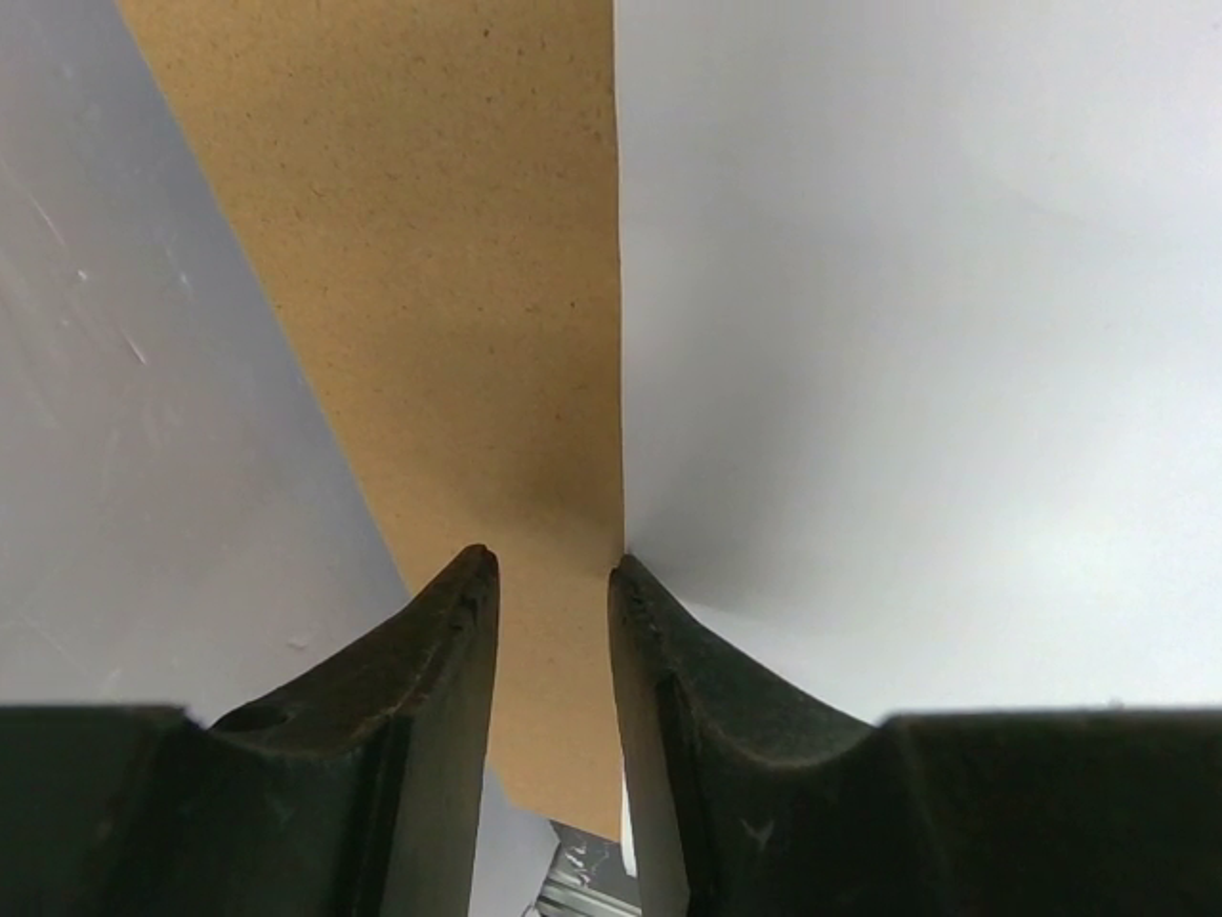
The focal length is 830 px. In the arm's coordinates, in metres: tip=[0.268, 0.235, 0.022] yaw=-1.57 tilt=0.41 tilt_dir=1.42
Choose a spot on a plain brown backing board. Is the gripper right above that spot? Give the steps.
Plain brown backing board: pixel (398, 123)
Where the gripper would land: (559, 551)
Error right in the image ~ -0.022 m
Error up in the image ~ 0.076 m
Image right, in the arm's axes = (cos(yaw), sin(yaw)) = (cos(-1.57), sin(-1.57)) = (0.001, -1.000)
Image up, in the arm's axes = (-sin(yaw), cos(yaw)) = (1.000, 0.001)
Move = error right * image right + error up * image up = -0.022 * (0.001, -1.000) + 0.076 * (1.000, 0.001) = (0.076, 0.022) m
Target = tip + move = (0.268, 0.235) + (0.076, 0.022) = (0.344, 0.257) m
Distance to move = sqrt(0.076**2 + 0.022**2) = 0.079 m
Lined up (within 0.02 m)? 0.079 >= 0.02, so no
